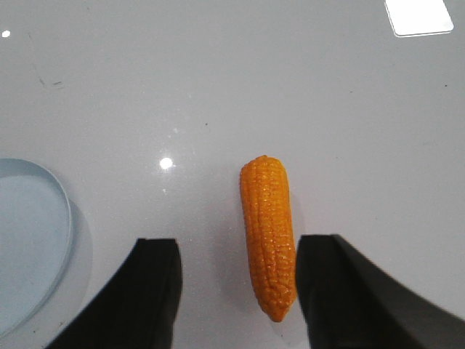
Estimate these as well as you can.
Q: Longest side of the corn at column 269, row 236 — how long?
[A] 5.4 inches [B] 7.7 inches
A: [A] 5.4 inches
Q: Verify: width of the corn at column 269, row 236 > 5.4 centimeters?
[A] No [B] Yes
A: [A] No
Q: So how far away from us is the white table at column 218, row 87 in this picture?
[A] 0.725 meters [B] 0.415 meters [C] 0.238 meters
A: [B] 0.415 meters
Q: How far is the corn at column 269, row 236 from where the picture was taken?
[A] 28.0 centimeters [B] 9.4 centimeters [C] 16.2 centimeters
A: [A] 28.0 centimeters
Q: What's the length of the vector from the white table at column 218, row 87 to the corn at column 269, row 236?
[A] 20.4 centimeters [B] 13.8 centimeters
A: [A] 20.4 centimeters
